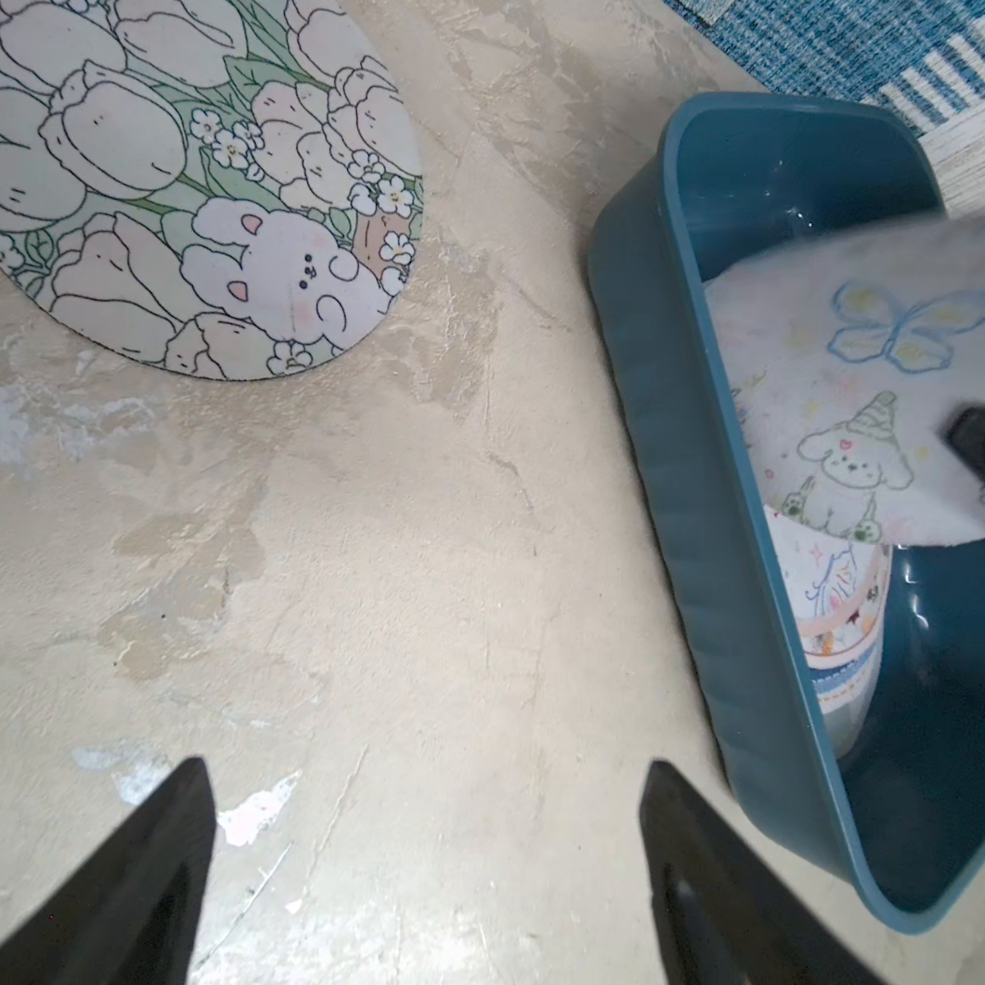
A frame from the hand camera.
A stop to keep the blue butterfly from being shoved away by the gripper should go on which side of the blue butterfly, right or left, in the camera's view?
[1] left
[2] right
2
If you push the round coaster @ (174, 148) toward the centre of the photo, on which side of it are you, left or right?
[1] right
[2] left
2
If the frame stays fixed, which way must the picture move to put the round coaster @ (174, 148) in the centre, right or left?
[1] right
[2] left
1
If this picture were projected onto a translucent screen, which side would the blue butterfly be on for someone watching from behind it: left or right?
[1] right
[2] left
2
